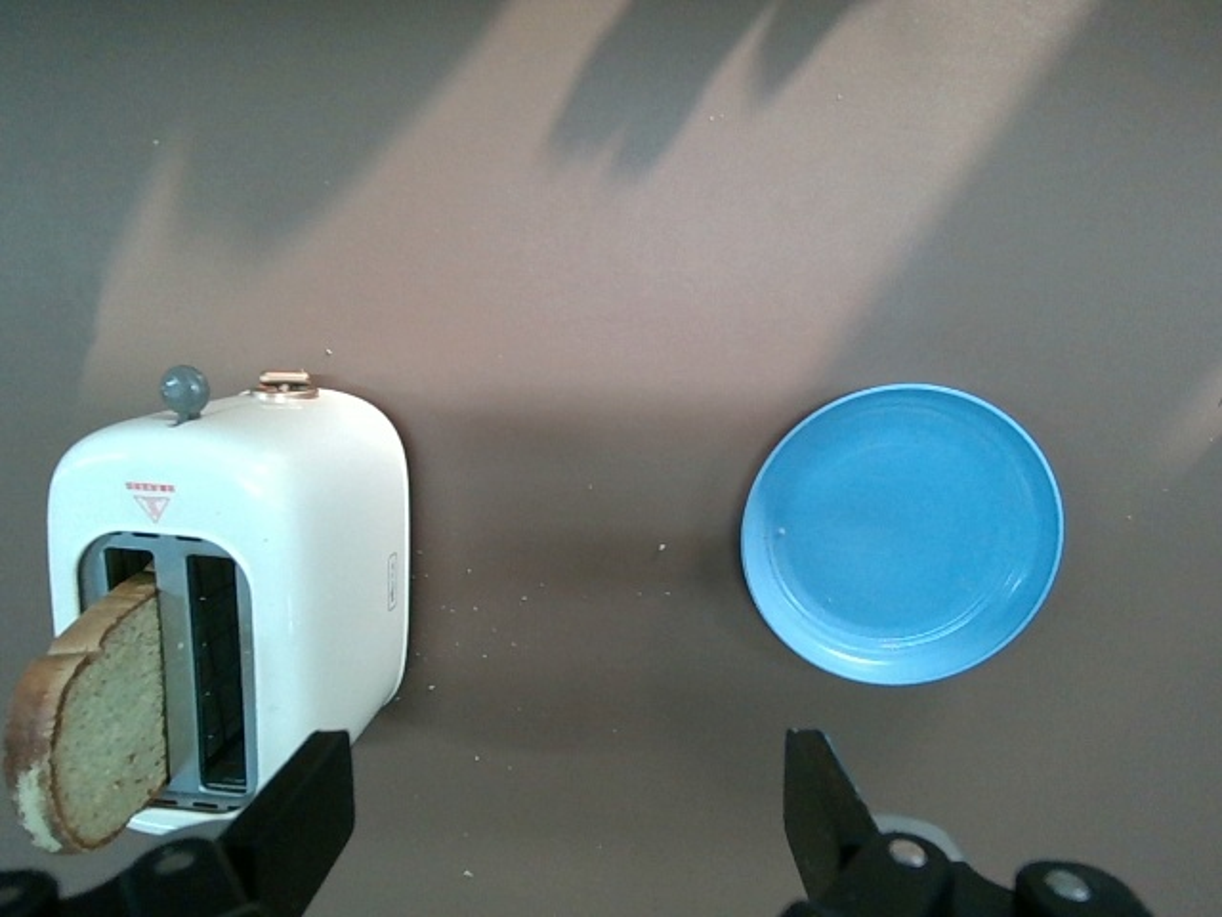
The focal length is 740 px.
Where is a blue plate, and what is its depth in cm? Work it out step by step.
Pixel: (902, 533)
Opposite edges: (739, 534), (1062, 534)
Span in pixels = 1062 - 739 = 323 px
True span ≈ 20.1 cm
Depth = focal length · true span / span in pixels = 740 · 20.1 / 323 = 46.0 cm
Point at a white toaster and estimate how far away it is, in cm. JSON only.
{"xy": [289, 554], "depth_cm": 35.5}
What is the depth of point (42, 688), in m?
0.301
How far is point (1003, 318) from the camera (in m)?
0.459
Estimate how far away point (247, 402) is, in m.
0.428
